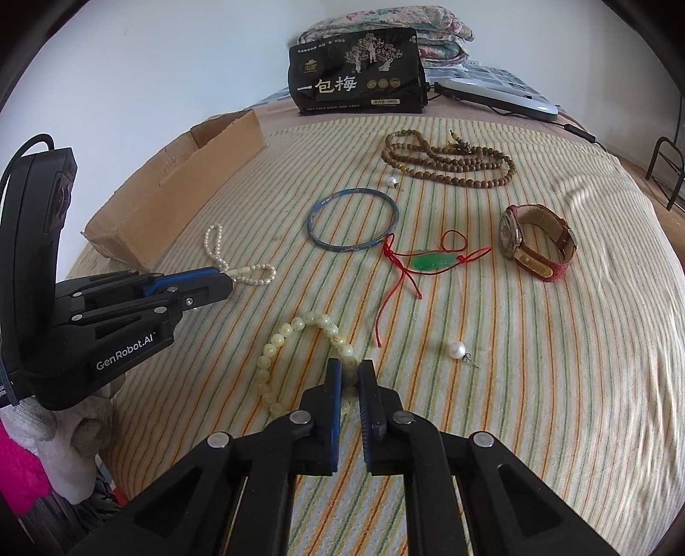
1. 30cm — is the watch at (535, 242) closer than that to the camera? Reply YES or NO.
YES
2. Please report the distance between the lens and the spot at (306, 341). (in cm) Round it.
Approximately 14cm.
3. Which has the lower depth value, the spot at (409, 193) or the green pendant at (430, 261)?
It's the green pendant at (430, 261).
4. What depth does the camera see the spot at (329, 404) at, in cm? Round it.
9cm or so.
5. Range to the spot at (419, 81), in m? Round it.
The camera is 0.28m from the spot at (419, 81).
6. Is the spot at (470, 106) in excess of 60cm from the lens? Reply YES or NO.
NO
